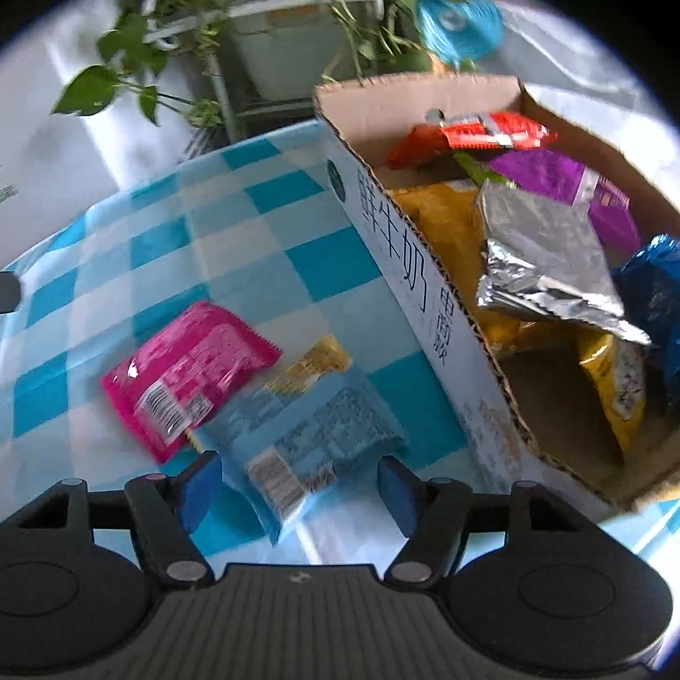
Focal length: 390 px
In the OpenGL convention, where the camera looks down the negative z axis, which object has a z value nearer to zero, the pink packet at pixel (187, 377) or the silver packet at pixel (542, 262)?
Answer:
the silver packet
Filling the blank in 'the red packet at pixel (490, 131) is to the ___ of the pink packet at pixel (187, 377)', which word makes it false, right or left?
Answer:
left
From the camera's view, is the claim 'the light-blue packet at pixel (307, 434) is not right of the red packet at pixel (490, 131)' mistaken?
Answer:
no
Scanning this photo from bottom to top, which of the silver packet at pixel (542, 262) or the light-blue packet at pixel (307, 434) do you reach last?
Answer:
the silver packet
